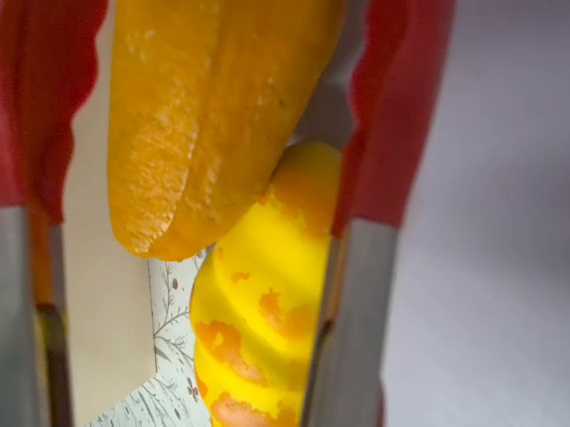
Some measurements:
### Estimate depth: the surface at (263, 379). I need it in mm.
Close to 141 mm.

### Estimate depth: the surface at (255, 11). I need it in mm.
Close to 98 mm.

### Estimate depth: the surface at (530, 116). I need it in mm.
Close to 108 mm.

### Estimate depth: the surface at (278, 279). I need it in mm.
Close to 131 mm.

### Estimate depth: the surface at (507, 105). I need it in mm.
Close to 110 mm.

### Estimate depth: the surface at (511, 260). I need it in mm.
Close to 117 mm.

